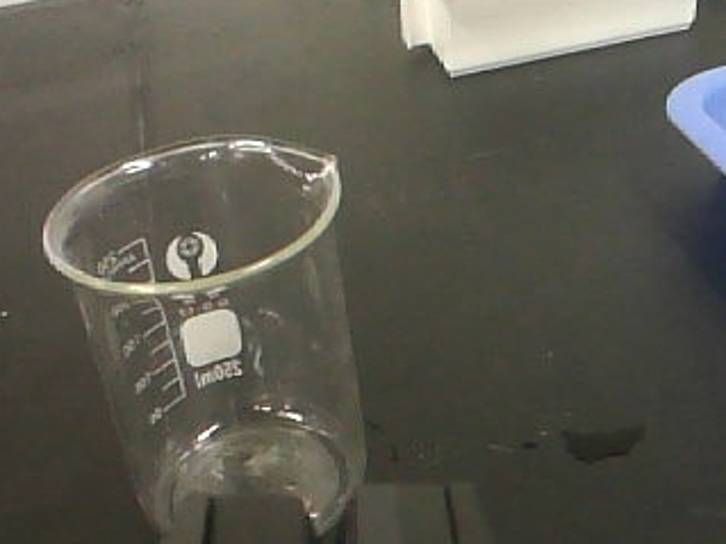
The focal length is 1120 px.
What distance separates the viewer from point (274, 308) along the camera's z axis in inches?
11.15

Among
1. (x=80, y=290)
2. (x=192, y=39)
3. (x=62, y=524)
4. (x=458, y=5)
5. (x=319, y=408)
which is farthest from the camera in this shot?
(x=192, y=39)

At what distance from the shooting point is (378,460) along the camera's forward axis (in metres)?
0.347

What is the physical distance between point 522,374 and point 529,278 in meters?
0.057

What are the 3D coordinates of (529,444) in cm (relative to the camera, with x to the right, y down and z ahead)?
(5.1, 5.3, 34.4)

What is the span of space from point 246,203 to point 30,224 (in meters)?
0.208

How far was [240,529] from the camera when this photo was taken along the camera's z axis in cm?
10.1

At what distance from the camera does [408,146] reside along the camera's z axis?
1.706 ft

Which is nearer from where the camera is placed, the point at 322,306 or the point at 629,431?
the point at 322,306

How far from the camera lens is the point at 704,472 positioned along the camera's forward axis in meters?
0.326

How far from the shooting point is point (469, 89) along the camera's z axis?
56.3 centimetres

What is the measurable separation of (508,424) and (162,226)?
123mm

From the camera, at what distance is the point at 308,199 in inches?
12.16

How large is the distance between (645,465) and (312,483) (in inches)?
3.81

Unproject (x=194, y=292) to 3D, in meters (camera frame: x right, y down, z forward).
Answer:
(-0.040, 0.005, 0.271)

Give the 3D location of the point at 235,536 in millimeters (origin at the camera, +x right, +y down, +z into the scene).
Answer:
(-11, 24, 100)

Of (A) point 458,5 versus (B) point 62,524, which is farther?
(A) point 458,5

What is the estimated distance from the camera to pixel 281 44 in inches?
25.51

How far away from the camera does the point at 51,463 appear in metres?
0.365

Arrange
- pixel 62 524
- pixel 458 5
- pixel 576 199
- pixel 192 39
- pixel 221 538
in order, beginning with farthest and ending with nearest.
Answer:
1. pixel 192 39
2. pixel 458 5
3. pixel 576 199
4. pixel 62 524
5. pixel 221 538

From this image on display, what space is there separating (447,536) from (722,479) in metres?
0.244

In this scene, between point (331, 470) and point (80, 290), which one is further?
point (331, 470)

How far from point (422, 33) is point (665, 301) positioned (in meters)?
0.259
